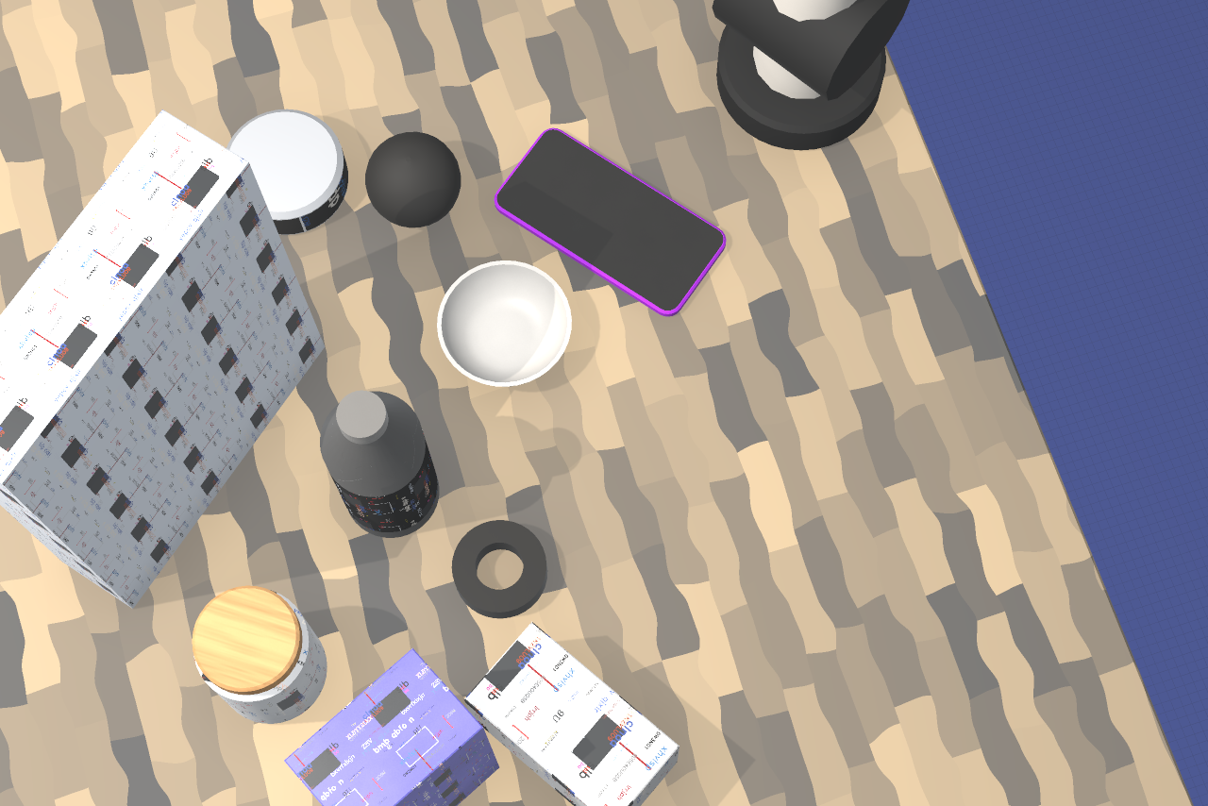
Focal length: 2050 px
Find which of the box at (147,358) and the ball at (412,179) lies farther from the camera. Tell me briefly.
The ball is more distant.
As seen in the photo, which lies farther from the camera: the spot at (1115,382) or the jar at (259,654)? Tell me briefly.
Probably the spot at (1115,382).
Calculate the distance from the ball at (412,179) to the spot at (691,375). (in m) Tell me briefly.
About 0.23m.
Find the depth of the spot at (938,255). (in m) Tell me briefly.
Somewhere near 1.44m.
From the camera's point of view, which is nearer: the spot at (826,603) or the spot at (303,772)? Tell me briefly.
That's the spot at (303,772).
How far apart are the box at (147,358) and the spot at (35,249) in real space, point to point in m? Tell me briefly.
I'd say 0.33m.
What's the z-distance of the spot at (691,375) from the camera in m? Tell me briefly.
1.42m or so.
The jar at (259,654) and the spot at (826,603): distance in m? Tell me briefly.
roughly 0.38m
